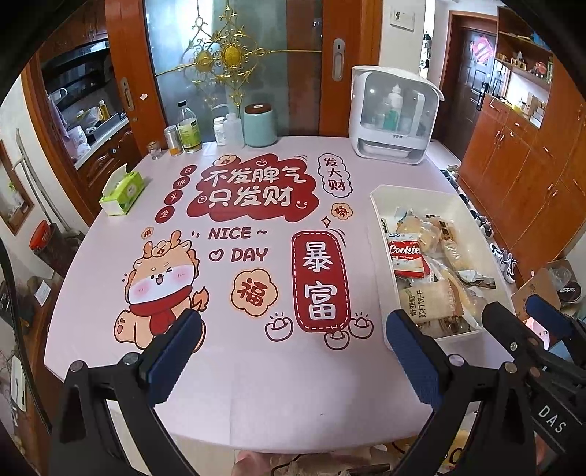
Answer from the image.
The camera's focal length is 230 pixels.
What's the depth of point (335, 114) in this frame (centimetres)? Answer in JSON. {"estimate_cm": 69.4}
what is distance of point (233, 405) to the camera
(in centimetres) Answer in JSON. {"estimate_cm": 26.0}
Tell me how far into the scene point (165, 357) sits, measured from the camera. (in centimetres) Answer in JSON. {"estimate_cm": 7.1}
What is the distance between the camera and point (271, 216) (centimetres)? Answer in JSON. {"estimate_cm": 48.7}
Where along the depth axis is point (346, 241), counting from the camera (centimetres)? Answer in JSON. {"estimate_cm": 44.3}
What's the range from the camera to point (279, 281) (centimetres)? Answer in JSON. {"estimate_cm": 38.9}
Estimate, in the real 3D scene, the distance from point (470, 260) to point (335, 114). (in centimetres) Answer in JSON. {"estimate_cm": 64.2}
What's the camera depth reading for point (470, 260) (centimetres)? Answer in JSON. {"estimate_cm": 36.9}
